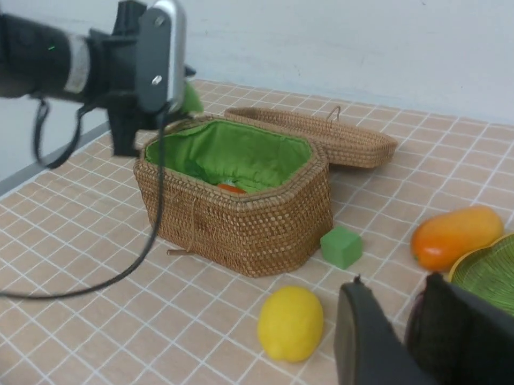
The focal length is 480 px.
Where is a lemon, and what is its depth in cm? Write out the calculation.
Location: (292, 314)
Edges: (290, 286), (290, 362)
Size in pixels = 362 - 286 = 76 px
Real size ≈ 7.7 cm
Distance from the camera = focal length * real size / size in pixels = 480 * 7.7 / 76 = 48.6 cm
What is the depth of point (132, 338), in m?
0.594
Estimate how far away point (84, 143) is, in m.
1.091
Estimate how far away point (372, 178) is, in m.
0.747
